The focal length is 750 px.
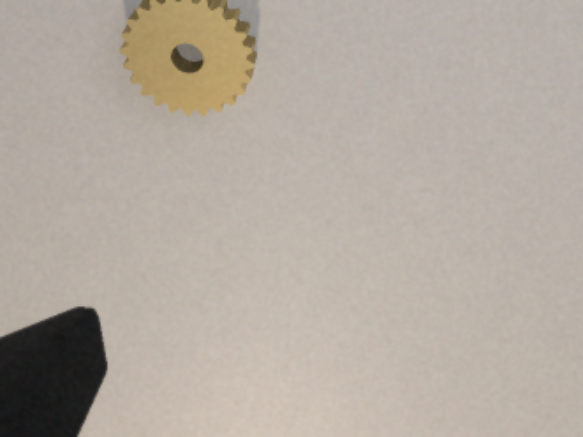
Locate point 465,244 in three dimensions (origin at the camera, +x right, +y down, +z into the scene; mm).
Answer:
(67, 10, 285)

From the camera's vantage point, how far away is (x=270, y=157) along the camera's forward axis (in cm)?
26.9

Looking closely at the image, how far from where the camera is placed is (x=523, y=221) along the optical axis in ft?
0.908

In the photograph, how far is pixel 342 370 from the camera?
0.332 m

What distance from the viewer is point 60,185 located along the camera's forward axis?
28.4 centimetres

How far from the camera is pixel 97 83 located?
0.258m

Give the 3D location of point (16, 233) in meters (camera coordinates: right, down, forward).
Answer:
(-0.102, 0.005, 0.299)

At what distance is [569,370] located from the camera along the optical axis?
323 mm

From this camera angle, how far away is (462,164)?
264 mm

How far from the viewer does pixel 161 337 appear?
0.327 meters

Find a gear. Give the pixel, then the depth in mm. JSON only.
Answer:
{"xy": [196, 29], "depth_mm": 233}
